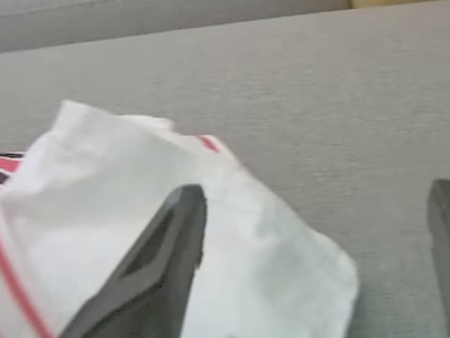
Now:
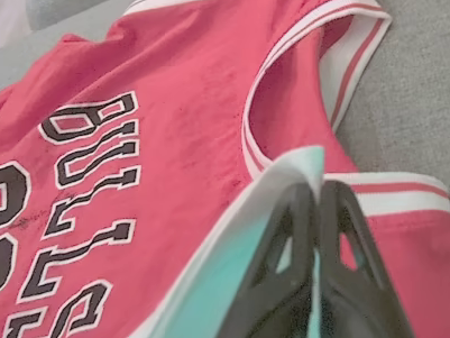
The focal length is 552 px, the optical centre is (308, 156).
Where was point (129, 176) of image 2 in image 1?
moved
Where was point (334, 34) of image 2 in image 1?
hidden
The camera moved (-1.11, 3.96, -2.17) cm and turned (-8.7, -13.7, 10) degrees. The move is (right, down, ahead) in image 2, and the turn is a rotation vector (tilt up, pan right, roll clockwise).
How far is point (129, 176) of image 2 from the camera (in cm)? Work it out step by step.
In image 1: it moved, so can't triangulate
Estimated depth ≈ 27.8 cm
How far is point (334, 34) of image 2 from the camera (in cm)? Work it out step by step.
In image 1: hidden, so can't triangulate
Estimated depth ≈ 28.2 cm
